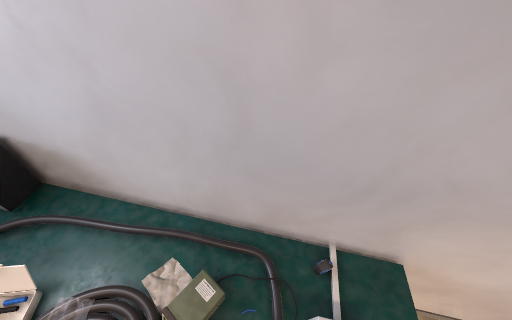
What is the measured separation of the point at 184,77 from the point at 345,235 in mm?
859

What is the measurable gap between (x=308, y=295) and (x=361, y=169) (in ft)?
1.849

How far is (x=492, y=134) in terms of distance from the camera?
1.512ft

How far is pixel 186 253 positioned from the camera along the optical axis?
0.882m

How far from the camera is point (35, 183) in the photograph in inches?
38.93

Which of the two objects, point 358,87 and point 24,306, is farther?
point 24,306

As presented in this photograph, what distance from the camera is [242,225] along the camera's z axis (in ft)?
3.317

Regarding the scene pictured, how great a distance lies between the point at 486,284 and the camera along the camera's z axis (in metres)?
0.986

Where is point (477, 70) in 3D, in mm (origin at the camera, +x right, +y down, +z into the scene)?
(402, -163, 380)

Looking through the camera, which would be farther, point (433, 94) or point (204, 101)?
point (204, 101)

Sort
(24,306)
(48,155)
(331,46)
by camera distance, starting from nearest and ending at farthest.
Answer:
(331,46)
(24,306)
(48,155)

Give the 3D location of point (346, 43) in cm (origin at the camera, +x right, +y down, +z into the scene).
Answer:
(16.7, -21.6, 38.7)

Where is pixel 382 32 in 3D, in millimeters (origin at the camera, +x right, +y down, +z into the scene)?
(221, -223, 366)

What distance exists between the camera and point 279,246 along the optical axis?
3.103 ft

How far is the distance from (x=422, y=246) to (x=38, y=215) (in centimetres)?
160.5

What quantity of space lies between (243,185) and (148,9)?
0.556m

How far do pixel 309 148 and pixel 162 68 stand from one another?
16.64 inches

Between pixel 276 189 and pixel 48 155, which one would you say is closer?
pixel 276 189

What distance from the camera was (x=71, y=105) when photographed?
636 mm

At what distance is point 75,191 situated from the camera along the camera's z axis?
39.93 inches

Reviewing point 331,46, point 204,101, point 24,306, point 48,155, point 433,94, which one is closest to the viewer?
point 331,46

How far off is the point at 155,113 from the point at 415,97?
2.095ft

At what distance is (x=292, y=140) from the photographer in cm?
57.6
